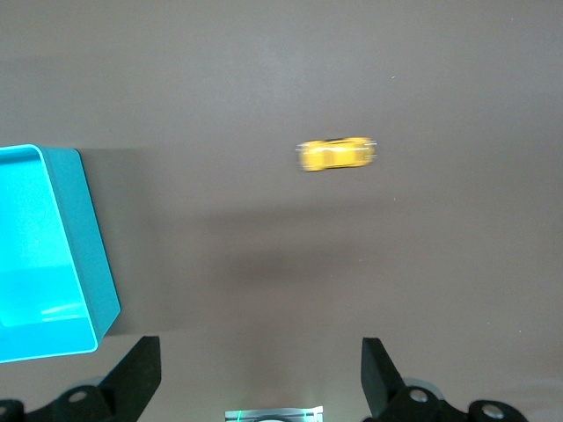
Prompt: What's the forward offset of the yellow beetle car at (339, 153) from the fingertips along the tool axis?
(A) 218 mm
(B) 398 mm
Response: B

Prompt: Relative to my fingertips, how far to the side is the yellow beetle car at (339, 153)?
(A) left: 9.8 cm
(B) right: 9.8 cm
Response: B

